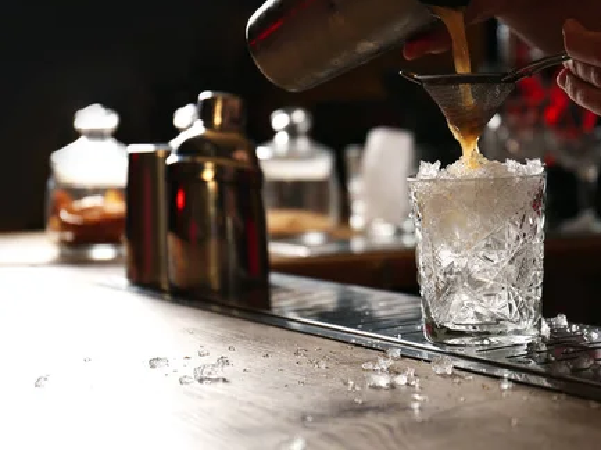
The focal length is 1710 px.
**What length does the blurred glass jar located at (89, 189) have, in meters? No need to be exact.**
0.2 m

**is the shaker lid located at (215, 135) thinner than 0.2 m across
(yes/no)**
yes

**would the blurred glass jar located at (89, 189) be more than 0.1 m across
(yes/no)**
no

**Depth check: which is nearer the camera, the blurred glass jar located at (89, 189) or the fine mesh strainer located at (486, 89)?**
the fine mesh strainer

